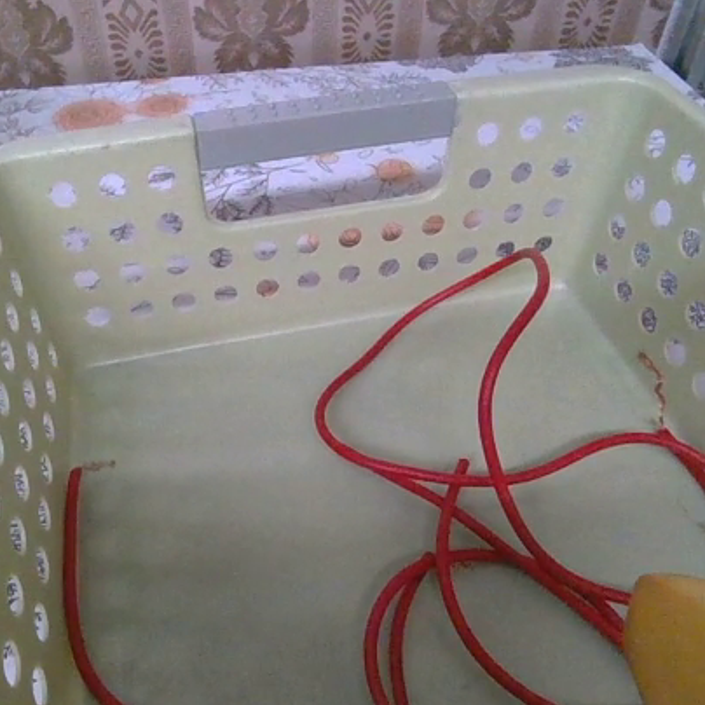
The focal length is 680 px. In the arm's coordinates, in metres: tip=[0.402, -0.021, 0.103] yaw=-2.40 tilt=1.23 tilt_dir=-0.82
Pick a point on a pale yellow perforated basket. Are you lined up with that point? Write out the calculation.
Pale yellow perforated basket: pixel (138, 339)
Spot straight below the gripper: below the picture
Gap right in the picture: about -0.053 m
Gap up in the picture: about 0.135 m
Picture right, in the arm's axes = (cos(yaw), sin(yaw)) = (cos(-2.40), sin(-2.40)) = (-0.737, -0.675)
Picture up, in the arm's axes = (-sin(yaw), cos(yaw)) = (0.675, -0.737)
Move = gap right * picture right + gap up * picture up = -0.053 * (-0.737, -0.675) + 0.135 * (0.675, -0.737) = (0.130, -0.064) m
Goal = tip + move = (0.402, -0.021) + (0.130, -0.064) = (0.532, -0.085) m
Distance to move = sqrt(0.130^2 + (-0.064)^2) = 0.145 m
Lined up (within 0.02 m)? 0.145 >= 0.02, so no
